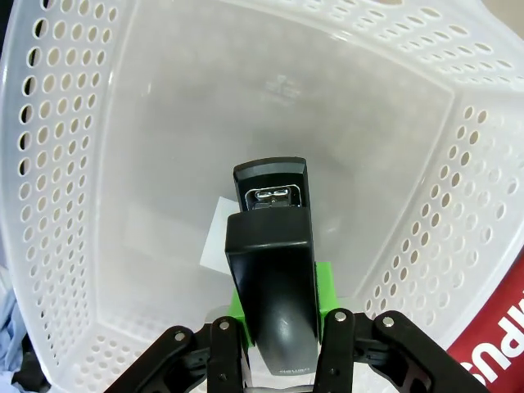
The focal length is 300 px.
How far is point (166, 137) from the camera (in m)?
0.153
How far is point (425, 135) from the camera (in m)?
0.144
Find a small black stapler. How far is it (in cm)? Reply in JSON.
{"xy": [275, 287], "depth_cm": 9.8}
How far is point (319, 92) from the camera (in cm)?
14.0
